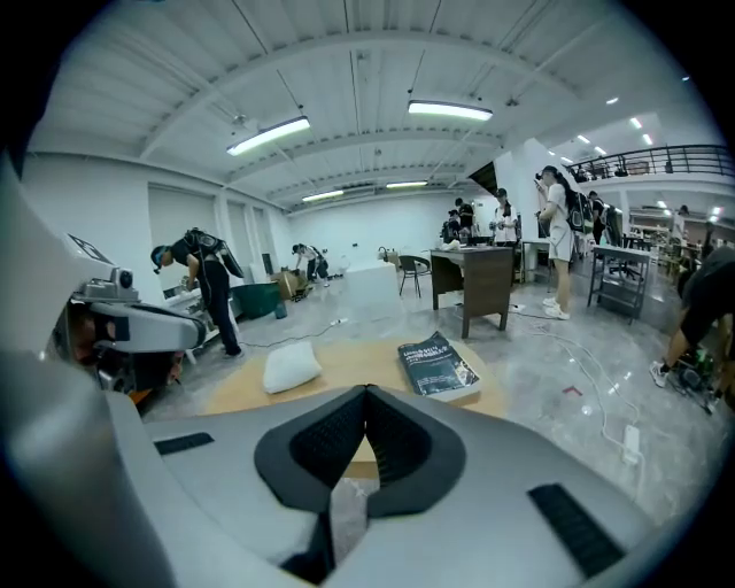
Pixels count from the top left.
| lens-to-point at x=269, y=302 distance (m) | 2.97 |
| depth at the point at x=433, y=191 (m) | 4.34 |
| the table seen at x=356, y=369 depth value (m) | 0.59 |
